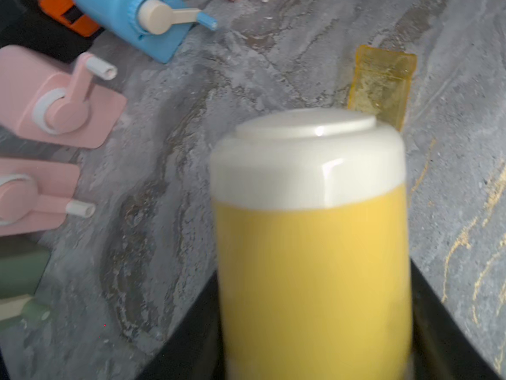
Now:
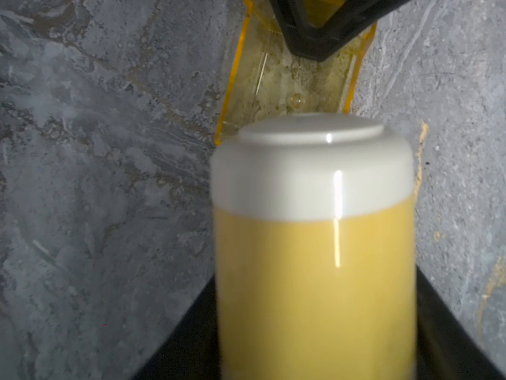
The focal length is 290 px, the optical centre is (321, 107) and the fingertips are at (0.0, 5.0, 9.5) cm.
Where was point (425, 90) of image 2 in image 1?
[437, 121]
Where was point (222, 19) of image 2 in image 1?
[340, 61]
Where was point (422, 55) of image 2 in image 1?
[439, 103]
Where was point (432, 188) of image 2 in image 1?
[431, 175]
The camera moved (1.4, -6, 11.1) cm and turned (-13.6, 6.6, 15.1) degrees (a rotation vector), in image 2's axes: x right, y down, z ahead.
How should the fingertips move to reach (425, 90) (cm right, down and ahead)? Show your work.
In image 1: (437, 121)
Lens distortion: small
With the camera's turn undone = (437, 121) rotated by (13.6, -6.6, -15.1) degrees = (393, 27)
Disparity in y = 27 - 90 = -63 px
Pixels from centre = 27 - 107 = -80 px
Depth = (focal length * move down - pixels from centre * move ahead) / disparity = (290 * (-6) - (-80) * 11.1) / (-63) = (-1740 - (-888)) / (-63) = -852 / (-63) = 13.5 cm
Right of the camera = (x - centre x) * depth / focal length = (425 - 321) * 13.5 / 290 = 4.8 cm
Down from the camera = (y - centre y) * depth / focal length = (90 - 107) * 13.5 / 290 = -0.8 cm
Offset = (right, down, depth) - fingertips = (4.8, -0.8, 13.5) - (0.0, 5.0, 9.5) = (4.8, -5.8, 4.0) cm
Is that point where the fingertips would close? no
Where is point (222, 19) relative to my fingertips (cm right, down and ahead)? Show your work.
In image 1: (340, 61)
Lens distortion: small
With the camera's turn undone = (340, 61) rotated by (13.6, -6.6, -15.1) degrees = (284, -12)
Disparity in x = 284 - 222 = 62 px
Pixels from centre = 284 - 321 = -37 px
Depth = (focal length * move right - pixels from centre * move ahead) / disparity = (290 * 1.4 - (-37) * 11.1) / 62 = (406 - (-410.7)) / 62 = 816.7 / 62 = 13.2 cm
Right of the camera: about -4.5 cm
Down from the camera: about -3.7 cm
Offset = (right, down, depth) - fingertips = (-4.5, -3.7, 13.2) - (0.0, 5.0, 9.5) = (-4.5, -8.7, 3.7) cm
Is that point where the fingertips would close? no
